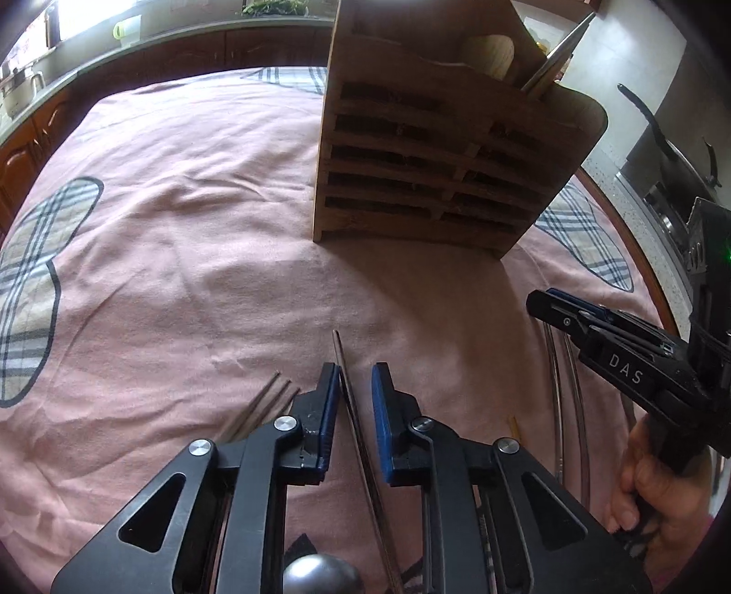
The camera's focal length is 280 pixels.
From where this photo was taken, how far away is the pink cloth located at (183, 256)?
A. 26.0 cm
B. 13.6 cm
B. 13.6 cm

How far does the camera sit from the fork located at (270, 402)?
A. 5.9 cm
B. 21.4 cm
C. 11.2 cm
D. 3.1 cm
C. 11.2 cm

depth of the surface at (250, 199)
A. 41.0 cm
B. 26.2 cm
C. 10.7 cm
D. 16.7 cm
D. 16.7 cm

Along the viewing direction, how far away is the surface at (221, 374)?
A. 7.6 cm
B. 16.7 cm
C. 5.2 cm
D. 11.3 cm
D. 11.3 cm

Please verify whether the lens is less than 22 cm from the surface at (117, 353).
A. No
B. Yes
B. Yes

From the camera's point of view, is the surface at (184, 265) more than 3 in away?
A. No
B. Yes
B. Yes

